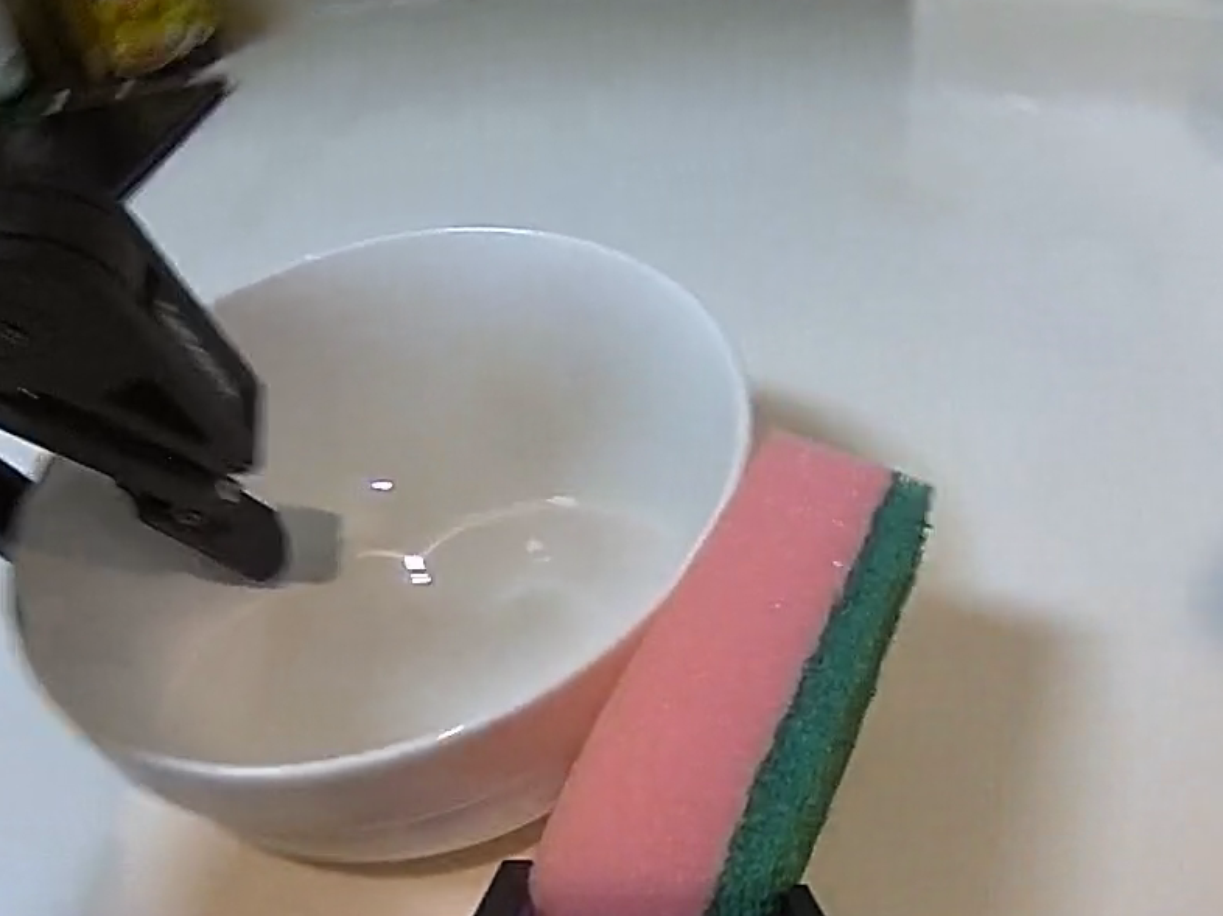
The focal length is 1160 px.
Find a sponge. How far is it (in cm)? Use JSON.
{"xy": [691, 812], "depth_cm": 13.1}
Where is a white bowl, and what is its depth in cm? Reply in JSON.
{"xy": [518, 419], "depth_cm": 29.0}
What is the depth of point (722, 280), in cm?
37.2
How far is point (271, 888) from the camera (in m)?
0.248
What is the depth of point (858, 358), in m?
0.340
